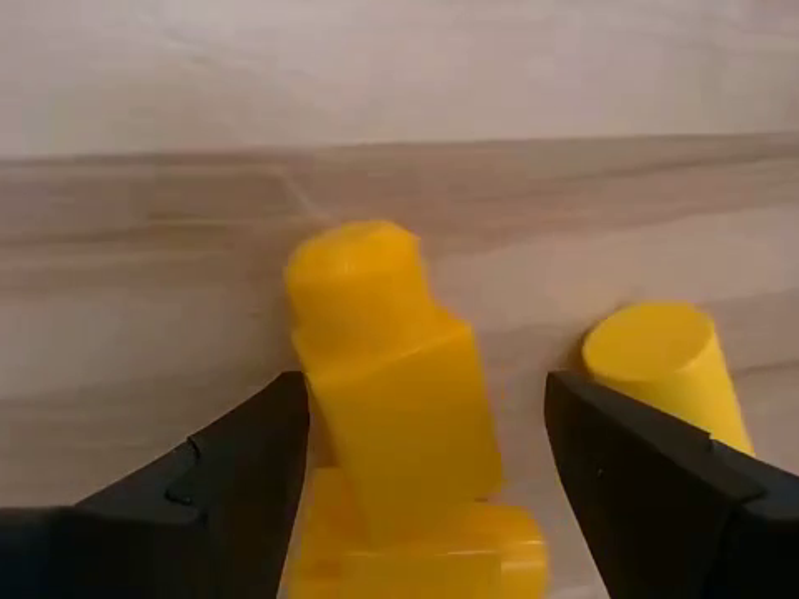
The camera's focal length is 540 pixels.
With the gripper not moving, is it right or left that the yellow cylinder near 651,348 must go in the image to align with it?
Options: right | left
Answer: left
Is the straight-line separation between the yellow studded block near 388,355 and the gripper's fingertips more than 4 cm?
Options: Yes | No
Answer: No
